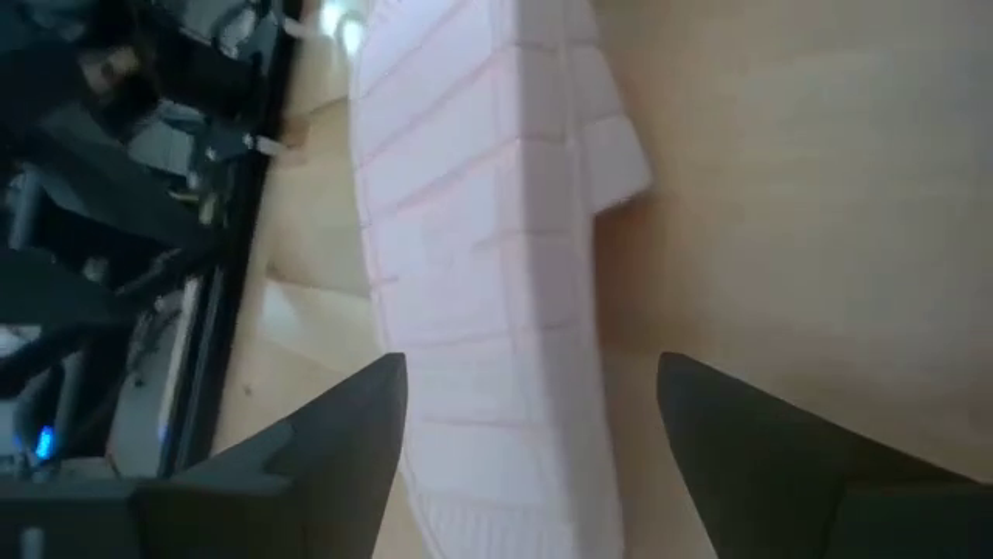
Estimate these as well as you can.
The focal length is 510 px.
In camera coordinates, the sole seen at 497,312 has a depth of 14.4cm.
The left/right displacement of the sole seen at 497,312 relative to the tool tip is 0.9cm to the left.
